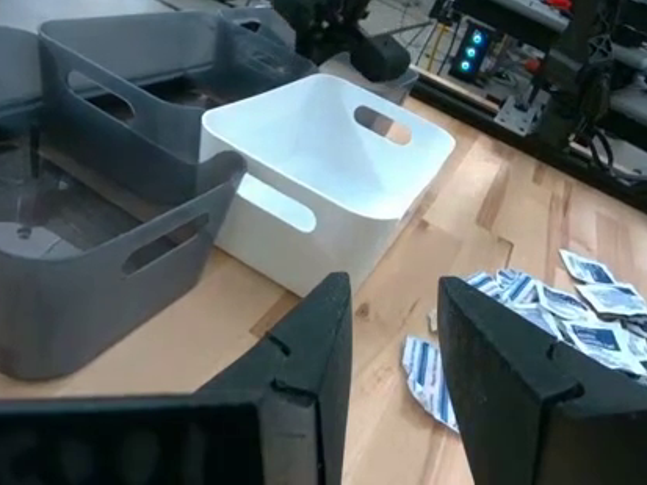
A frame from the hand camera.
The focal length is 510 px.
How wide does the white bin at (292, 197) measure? To fit around the white bin at (292, 197), the fingers should spread 140 mm.
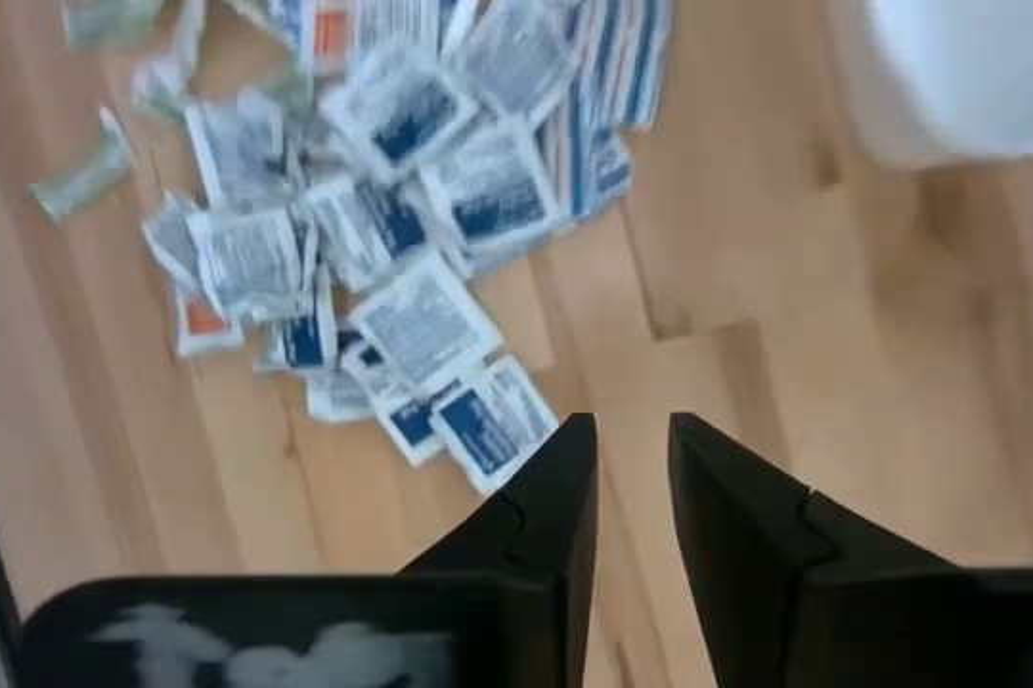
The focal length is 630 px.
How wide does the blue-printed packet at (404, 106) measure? To fit around the blue-printed packet at (404, 106), the fingers should spread 49 mm.
